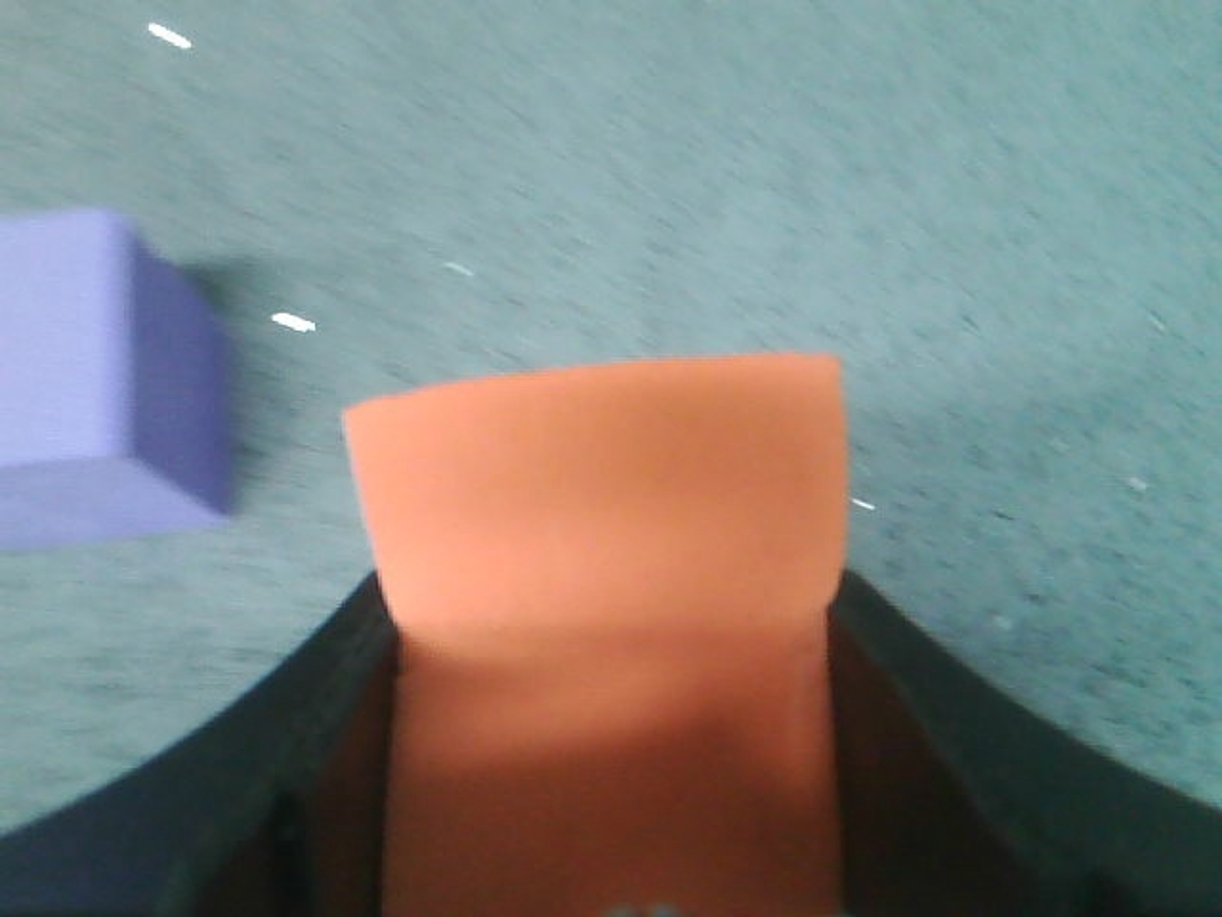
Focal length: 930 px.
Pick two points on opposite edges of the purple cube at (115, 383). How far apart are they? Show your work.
Real size ≈ 8.4 cm
Edge pixels: (115, 214), (115, 537)
Apparent size = 537 - 214 = 323 px
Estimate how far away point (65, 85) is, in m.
0.304
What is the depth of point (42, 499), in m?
0.217
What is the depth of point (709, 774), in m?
0.099
